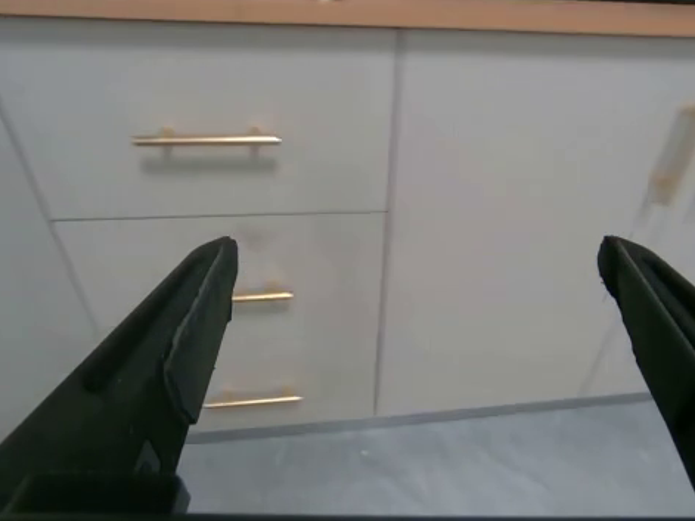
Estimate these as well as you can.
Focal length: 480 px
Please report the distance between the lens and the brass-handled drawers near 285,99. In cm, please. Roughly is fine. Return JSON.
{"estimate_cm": 51}
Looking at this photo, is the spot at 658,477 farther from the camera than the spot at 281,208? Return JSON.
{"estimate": true}
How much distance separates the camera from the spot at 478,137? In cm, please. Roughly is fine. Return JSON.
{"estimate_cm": 56}
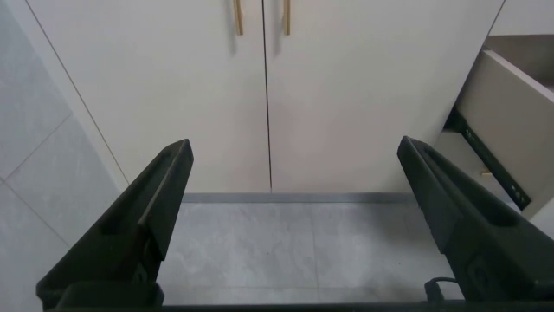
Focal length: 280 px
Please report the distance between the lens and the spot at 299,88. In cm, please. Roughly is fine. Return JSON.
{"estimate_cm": 57}
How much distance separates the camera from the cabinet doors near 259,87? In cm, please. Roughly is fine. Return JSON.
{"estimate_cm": 56}
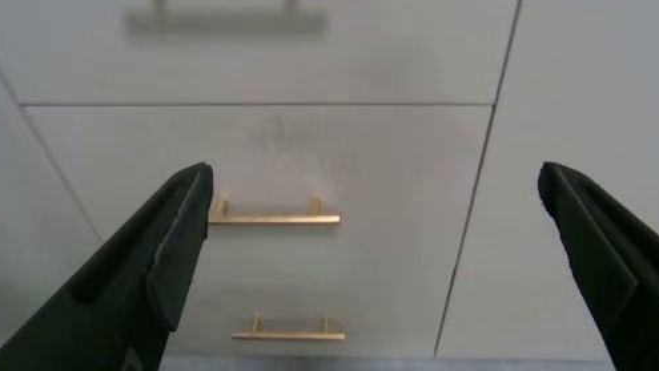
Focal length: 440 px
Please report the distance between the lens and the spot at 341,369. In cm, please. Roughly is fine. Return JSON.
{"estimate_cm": 74}
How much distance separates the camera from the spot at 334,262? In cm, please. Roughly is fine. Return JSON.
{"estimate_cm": 52}
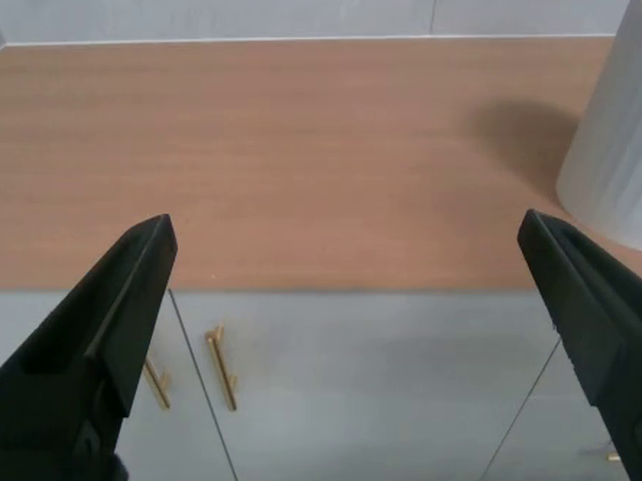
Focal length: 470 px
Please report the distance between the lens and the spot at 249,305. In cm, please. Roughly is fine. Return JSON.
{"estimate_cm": 42}
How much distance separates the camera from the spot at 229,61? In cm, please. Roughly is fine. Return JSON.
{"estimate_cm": 75}
